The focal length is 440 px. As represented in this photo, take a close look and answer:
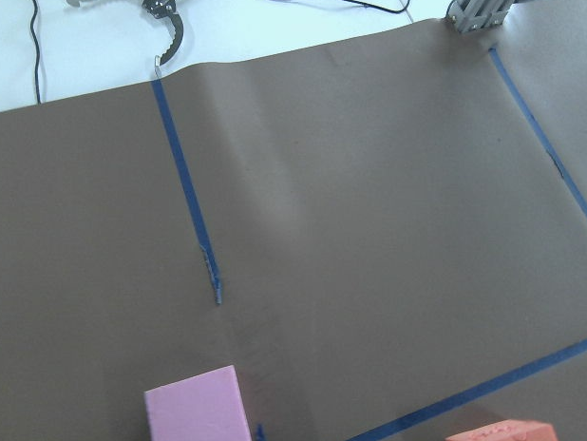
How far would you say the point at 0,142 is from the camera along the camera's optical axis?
0.402 metres

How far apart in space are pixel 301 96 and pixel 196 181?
0.146 metres

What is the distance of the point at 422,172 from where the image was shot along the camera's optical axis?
0.450 m

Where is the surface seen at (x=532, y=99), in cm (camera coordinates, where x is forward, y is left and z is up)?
(51.0, -27.5, 13.9)

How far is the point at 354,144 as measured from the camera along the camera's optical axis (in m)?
0.451

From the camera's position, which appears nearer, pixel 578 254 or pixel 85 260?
pixel 85 260

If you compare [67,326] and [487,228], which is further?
[487,228]

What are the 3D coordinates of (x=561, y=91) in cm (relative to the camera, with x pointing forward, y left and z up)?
(52.1, -31.6, 15.2)

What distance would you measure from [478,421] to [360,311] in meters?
0.128

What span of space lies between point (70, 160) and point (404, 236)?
31.7cm

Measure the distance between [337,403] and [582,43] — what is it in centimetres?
53.8

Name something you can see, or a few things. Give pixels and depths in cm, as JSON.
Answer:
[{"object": "pink block", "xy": [198, 409], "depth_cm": 32.0}]

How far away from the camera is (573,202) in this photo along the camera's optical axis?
462mm

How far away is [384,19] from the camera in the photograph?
55.9cm

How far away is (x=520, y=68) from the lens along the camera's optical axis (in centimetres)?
52.6

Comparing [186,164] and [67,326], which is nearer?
[67,326]

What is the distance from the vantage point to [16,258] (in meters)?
0.359

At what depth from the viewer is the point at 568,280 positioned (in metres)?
0.424
